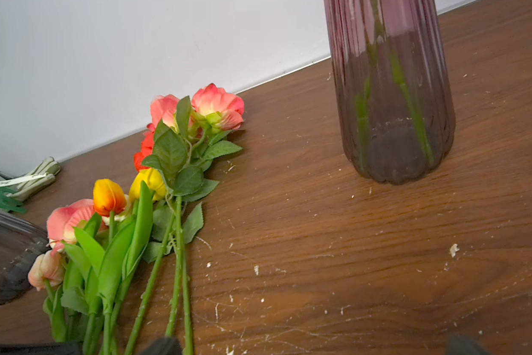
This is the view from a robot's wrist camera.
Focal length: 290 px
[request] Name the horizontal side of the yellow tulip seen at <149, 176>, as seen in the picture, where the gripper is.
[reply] right
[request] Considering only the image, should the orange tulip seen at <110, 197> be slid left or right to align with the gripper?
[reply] right
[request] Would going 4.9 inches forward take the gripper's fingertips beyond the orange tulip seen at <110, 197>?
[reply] no
